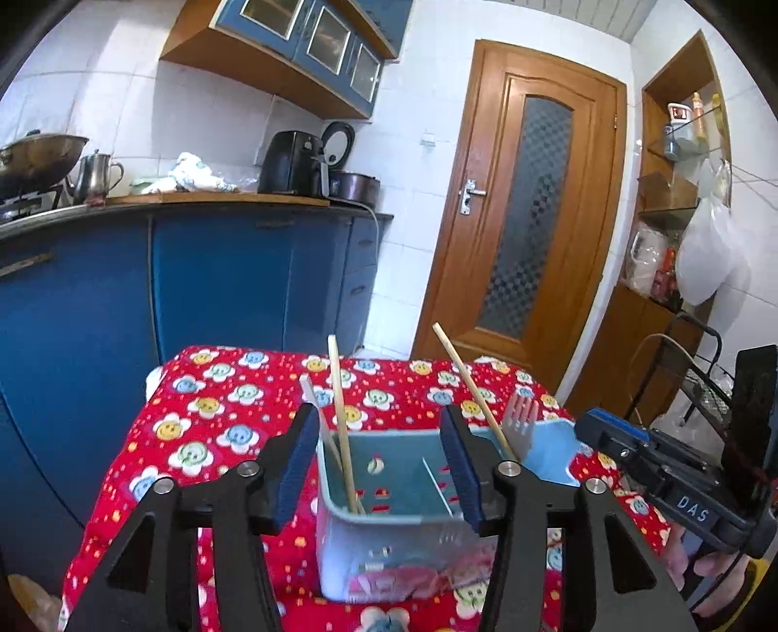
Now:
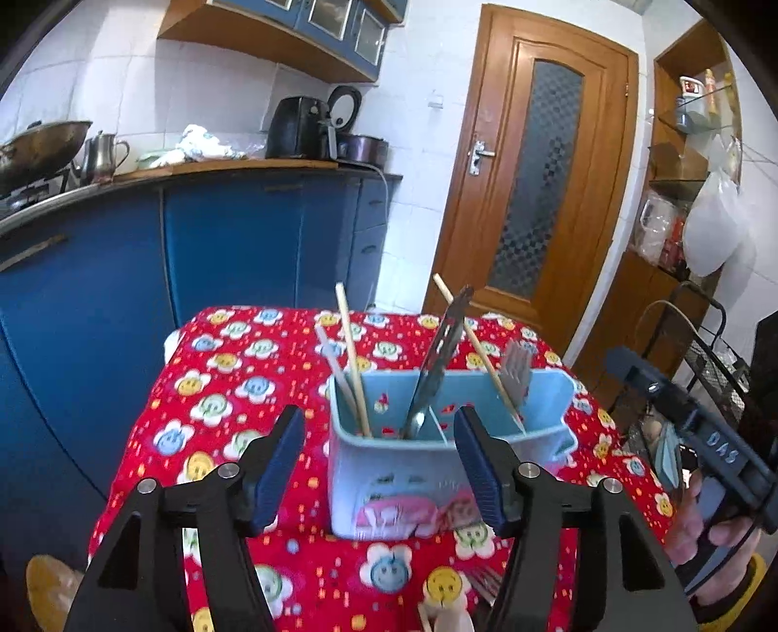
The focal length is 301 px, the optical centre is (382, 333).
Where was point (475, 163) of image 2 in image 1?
[466, 202]
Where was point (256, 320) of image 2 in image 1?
[240, 362]
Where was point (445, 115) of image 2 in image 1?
[437, 154]
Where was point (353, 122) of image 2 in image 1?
[346, 159]
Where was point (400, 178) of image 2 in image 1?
[391, 217]
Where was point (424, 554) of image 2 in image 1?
[422, 615]
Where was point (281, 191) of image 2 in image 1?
[272, 227]
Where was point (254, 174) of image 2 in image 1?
[246, 208]
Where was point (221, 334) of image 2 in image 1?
[204, 376]
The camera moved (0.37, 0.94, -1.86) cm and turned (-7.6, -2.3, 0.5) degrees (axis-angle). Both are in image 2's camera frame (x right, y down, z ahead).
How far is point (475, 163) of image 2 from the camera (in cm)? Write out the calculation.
Same point in image 1: (466, 202)
Lens distortion: too large to triangulate
Estimated depth ≈ 122.6 cm
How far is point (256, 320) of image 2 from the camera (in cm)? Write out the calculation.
Same point in image 1: (240, 362)
Lens distortion: too large to triangulate
Estimated depth ≈ 39.6 cm
